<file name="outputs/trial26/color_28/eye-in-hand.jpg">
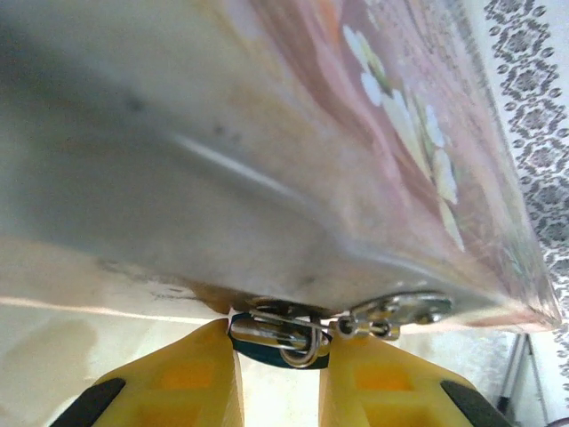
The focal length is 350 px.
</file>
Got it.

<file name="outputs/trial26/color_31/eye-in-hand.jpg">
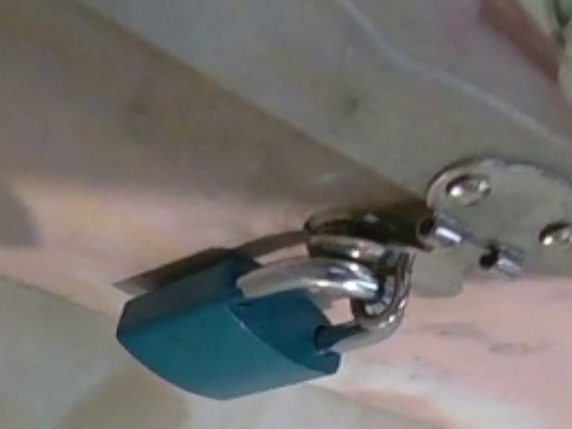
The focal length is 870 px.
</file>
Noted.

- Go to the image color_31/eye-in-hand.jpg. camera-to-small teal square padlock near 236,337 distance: 0.117 m
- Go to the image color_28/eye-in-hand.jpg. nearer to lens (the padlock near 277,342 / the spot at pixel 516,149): the padlock near 277,342
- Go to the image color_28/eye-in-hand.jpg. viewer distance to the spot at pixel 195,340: 0.081 m
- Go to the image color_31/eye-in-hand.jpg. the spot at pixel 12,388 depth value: 0.133 m
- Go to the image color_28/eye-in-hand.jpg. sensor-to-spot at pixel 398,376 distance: 0.071 m
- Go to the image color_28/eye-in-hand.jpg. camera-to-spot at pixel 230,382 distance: 0.072 m
